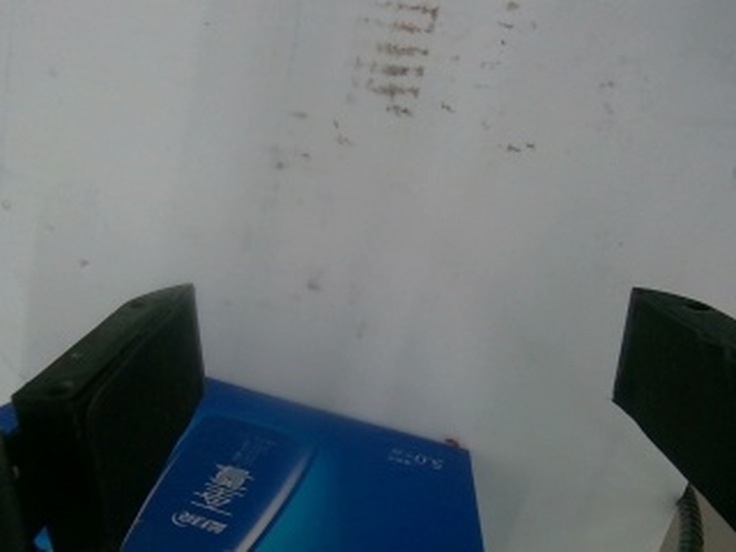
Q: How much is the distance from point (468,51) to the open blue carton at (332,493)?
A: 242 mm.
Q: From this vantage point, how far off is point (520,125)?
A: 277 mm.
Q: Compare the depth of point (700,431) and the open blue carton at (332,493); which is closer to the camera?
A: Point (700,431).
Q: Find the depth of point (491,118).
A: 278 mm.
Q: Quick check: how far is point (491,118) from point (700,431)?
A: 231 mm.
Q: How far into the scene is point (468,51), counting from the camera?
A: 273 mm.
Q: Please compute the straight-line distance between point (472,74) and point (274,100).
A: 112 mm.
